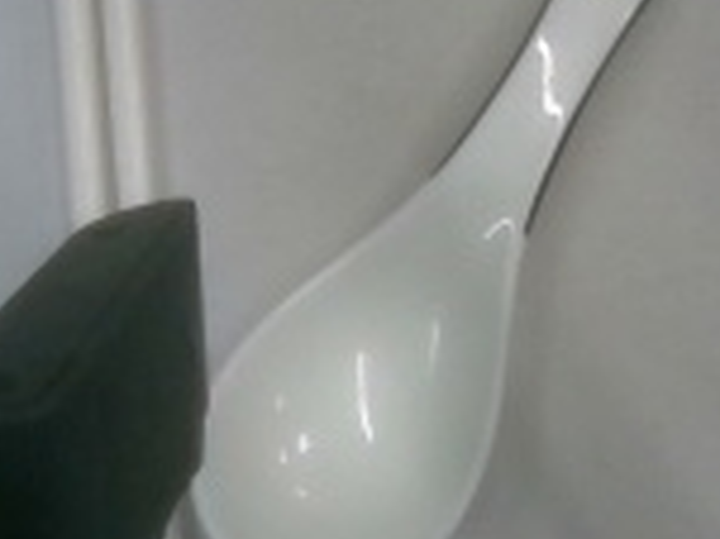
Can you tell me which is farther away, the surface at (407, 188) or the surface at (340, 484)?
surface at (407, 188)

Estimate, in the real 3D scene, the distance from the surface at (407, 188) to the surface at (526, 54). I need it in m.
0.031

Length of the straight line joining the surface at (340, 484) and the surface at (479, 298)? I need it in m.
0.037

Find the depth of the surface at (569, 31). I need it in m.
0.175

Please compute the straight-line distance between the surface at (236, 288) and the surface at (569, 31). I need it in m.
0.073

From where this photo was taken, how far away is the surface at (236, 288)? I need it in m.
0.181

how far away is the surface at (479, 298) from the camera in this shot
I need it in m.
0.167

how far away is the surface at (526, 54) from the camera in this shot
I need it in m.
0.174

